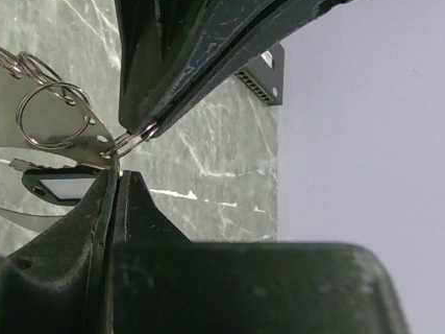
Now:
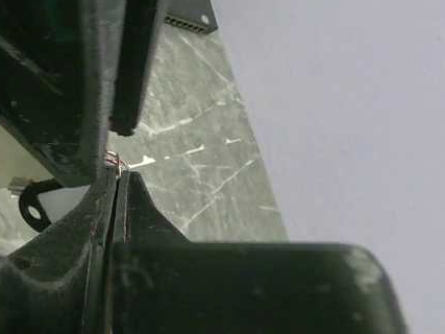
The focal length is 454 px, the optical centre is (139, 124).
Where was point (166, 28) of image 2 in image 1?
[240, 85]
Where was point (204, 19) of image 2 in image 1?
[274, 91]
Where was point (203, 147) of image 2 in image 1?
[236, 205]
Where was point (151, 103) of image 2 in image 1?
[209, 146]
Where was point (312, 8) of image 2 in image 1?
[373, 120]
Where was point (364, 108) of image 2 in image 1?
[392, 227]
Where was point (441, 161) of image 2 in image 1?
out of view
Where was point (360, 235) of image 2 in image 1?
out of view
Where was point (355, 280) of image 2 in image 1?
on the gripper
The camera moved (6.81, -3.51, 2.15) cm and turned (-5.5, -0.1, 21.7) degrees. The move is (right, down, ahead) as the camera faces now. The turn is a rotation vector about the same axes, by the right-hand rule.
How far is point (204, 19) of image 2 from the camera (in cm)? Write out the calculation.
In image 1: (274, 91)
Lens distortion: small
Corrected for the turn = (274, 91) rotated by (5.5, 0.1, -21.7) degrees = (247, -1)
Parallax in x = 247 − 204 = 43 px
Pixels from centre = 247 − 139 = 108 px
Depth = (focal length × move right − pixels from centre × move ahead) / parallax = (454 × 6.81 − 108 × 2.15) / 43 = (3091.74 − 232.2) / 43 = 2859.54 / 43 = 66.5 cm
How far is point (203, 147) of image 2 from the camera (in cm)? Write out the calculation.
In image 1: (236, 205)
Lens distortion: small
Corrected for the turn = (236, 205) rotated by (5.5, 0.1, -21.7) degrees = (251, 120)
Parallax in x = 251 − 203 = 48 px
Pixels from centre = 251 − 139 = 112 px
Depth = (focal length × move right − pixels from centre × move ahead) / parallax = (454 × 6.81 − 112 × 2.15) / 48 = (3091.74 − 240.8) / 48 = 2850.94 / 48 = 59.4 cm
